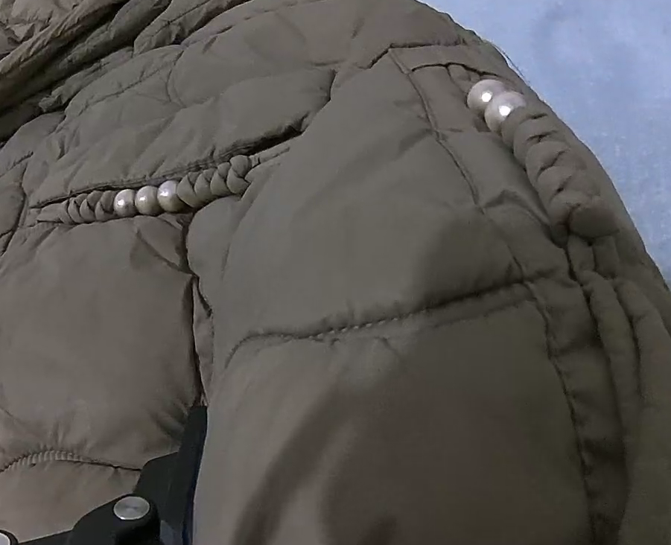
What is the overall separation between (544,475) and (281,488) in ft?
0.131

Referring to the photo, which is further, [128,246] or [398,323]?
[128,246]

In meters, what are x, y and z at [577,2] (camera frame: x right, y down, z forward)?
(0.166, -0.174, 0.230)

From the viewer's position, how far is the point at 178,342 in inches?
4.70

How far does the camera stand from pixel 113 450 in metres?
0.104

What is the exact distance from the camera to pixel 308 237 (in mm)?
95

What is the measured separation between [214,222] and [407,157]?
6.8cm

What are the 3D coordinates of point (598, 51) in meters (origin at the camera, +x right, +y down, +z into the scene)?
(0.144, -0.115, 0.192)

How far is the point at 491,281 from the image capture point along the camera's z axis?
0.075m

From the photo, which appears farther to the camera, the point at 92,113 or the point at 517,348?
the point at 92,113

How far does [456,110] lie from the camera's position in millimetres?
114

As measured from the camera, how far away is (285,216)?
10.5 centimetres

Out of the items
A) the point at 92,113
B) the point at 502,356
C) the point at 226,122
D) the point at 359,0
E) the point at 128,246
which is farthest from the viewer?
the point at 92,113

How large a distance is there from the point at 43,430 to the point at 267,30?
0.193 m

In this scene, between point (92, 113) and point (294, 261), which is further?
point (92, 113)

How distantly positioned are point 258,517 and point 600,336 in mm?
65

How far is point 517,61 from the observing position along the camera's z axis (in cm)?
19.4

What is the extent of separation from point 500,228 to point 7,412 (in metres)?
0.147

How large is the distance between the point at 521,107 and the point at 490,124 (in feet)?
0.034

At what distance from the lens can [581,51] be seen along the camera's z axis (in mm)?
194

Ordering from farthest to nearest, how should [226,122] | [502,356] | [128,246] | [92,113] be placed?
[92,113], [226,122], [128,246], [502,356]

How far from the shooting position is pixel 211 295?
0.126 metres

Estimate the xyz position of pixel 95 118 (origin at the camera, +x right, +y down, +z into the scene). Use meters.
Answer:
(-0.121, -0.083, 0.206)
